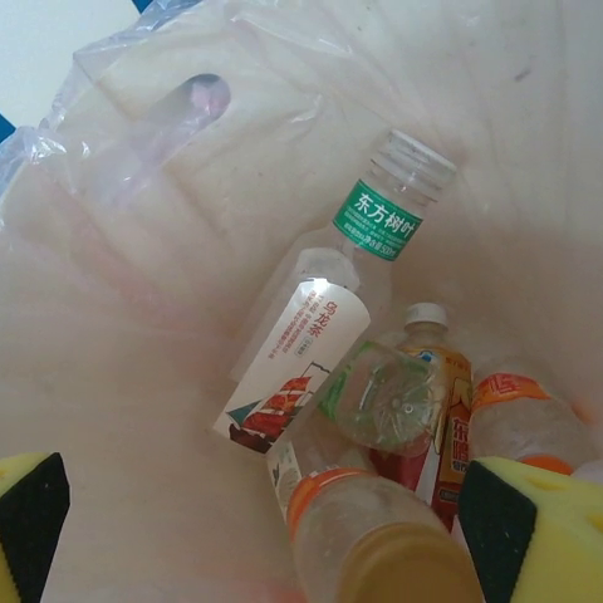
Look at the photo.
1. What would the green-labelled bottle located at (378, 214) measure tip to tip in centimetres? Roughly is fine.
Around 19cm.
